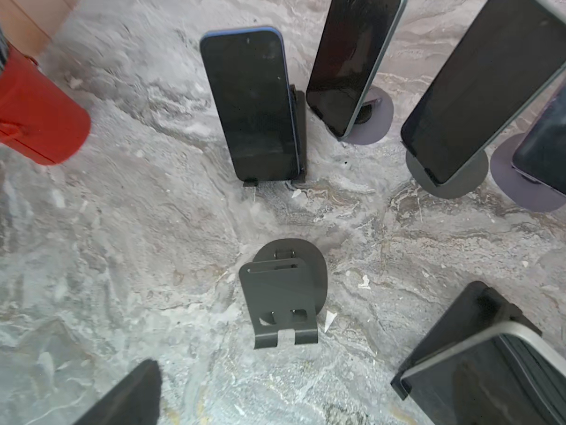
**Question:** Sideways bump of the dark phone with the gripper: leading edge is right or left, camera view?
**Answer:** right

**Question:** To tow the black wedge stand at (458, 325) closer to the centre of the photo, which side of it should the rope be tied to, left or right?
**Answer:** left

